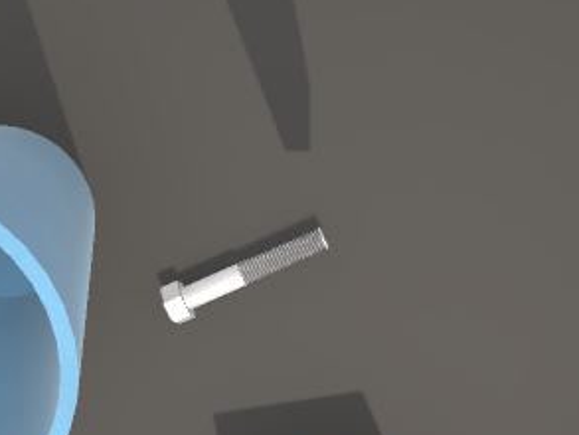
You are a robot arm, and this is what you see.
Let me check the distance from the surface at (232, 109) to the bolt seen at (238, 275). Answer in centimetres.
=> 4.1
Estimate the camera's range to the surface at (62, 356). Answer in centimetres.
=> 15.4
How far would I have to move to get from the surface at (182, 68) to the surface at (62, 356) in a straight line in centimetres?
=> 9.4
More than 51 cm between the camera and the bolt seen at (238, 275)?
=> no
